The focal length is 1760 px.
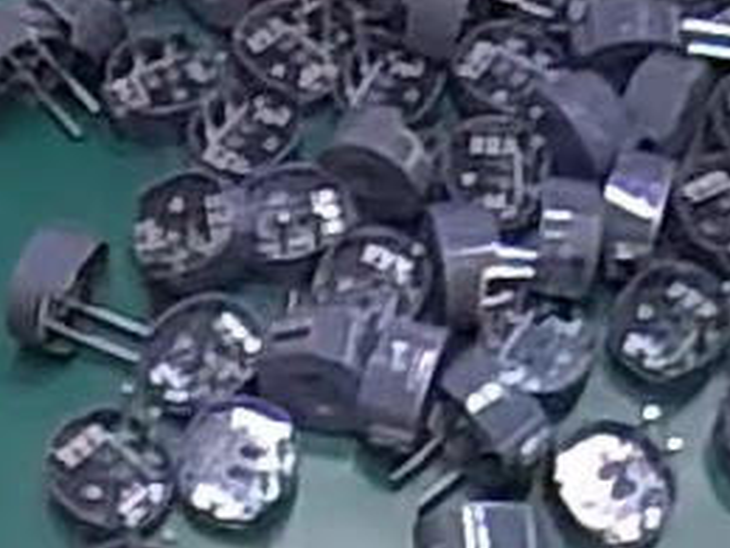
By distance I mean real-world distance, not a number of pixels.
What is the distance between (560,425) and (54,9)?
0.520 ft

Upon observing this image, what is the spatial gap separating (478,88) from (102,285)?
0.10 m

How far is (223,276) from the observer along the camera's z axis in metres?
0.40

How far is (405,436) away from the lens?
38.2 centimetres

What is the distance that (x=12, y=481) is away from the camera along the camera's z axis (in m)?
0.39

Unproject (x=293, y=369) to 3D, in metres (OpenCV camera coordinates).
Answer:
(-0.015, 0.021, 0.380)

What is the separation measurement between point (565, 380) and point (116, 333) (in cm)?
10.2

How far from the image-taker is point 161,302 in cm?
40.3

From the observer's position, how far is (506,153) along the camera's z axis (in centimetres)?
42.2

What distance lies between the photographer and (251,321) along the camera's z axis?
402 millimetres

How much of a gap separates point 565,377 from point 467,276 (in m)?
0.03

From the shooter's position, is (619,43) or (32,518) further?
(619,43)

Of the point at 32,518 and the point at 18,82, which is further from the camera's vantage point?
the point at 18,82

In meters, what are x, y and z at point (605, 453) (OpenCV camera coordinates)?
(0.052, 0.039, 0.383)

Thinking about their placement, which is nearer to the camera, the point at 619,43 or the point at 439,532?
the point at 439,532

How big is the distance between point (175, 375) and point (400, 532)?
61 mm

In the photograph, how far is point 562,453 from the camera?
1.257ft

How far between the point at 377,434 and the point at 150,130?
0.333ft

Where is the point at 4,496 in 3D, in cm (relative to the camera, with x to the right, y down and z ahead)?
(-7.9, 4.9, 38.5)

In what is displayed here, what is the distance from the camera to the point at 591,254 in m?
0.39

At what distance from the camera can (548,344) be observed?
398mm
